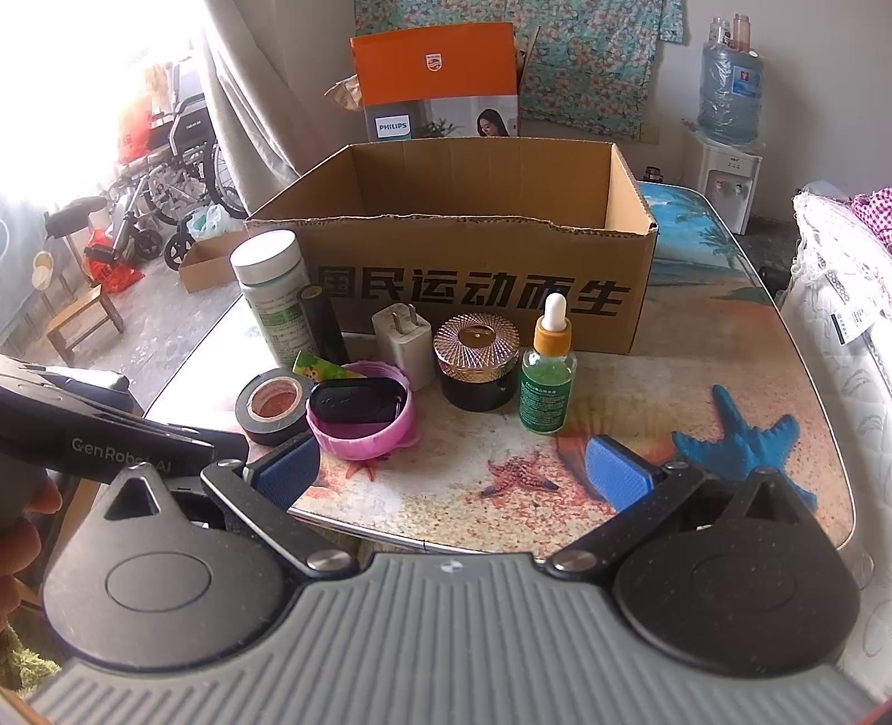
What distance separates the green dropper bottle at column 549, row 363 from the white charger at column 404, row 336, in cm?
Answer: My estimate is 10 cm.
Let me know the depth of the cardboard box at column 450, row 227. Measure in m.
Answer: About 0.27 m from the camera.
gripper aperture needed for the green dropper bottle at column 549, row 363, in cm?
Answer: roughly 3 cm
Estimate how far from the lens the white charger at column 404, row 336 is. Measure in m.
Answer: About 0.28 m from the camera.
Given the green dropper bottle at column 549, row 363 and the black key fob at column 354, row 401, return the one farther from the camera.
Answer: The black key fob is more distant.
